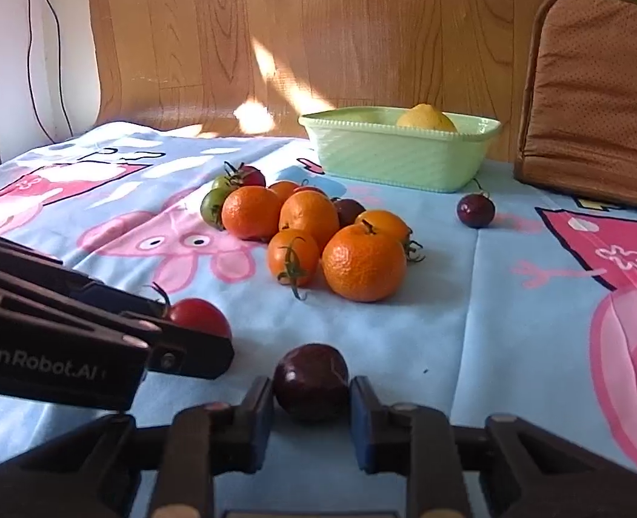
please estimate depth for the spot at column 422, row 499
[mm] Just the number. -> 60
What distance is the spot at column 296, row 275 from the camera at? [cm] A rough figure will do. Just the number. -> 22
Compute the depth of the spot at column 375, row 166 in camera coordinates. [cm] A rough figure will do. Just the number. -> 38
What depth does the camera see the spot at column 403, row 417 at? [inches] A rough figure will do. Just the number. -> 4
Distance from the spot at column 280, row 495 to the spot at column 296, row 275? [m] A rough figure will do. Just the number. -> 0.12
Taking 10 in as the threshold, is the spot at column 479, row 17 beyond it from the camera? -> Yes.
